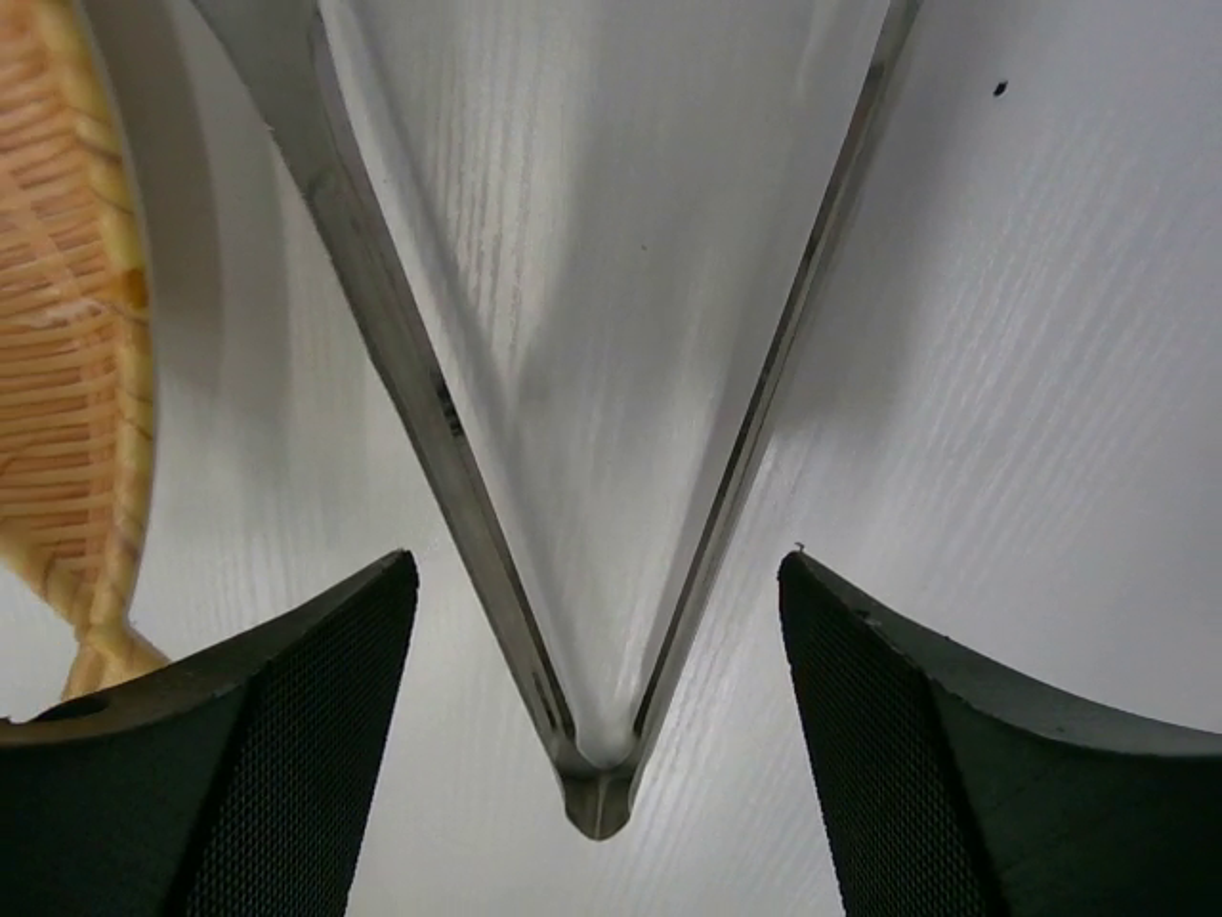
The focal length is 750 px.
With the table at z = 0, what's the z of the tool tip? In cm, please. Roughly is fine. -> 4
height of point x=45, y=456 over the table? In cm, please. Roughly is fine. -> 3
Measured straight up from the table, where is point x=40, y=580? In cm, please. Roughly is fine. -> 5
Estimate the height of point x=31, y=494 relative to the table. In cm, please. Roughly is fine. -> 3
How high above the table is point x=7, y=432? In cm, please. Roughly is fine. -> 3
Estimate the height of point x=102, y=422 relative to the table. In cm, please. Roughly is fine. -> 2
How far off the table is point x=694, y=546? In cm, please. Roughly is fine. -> 0
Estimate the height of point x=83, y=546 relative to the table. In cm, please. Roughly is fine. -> 4
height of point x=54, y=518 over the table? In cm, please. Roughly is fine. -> 4
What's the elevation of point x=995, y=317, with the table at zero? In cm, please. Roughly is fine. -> 0
